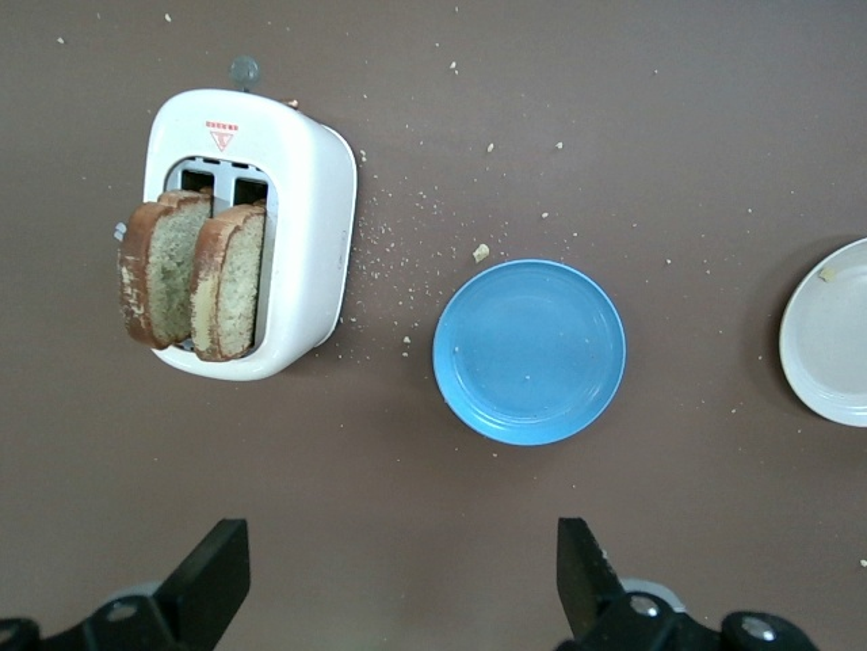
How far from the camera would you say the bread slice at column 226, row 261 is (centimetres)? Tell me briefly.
The bread slice at column 226, row 261 sits 33.7 centimeters from the camera.
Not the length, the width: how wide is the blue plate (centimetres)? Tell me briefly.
For the blue plate, the width is 19.7 centimeters.
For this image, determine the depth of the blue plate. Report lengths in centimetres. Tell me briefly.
The camera sees the blue plate at a depth of 55.8 centimeters.
